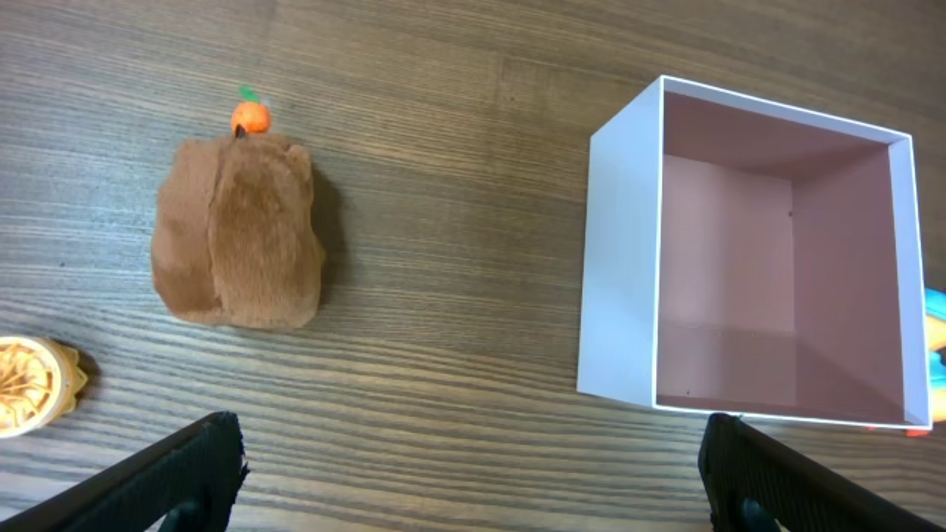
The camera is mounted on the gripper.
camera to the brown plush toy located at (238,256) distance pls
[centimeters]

22 cm

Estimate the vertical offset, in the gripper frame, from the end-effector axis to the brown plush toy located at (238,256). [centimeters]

down: 2 cm

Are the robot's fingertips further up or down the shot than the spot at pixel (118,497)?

up

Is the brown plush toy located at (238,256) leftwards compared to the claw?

yes

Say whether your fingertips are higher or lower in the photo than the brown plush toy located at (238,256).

lower

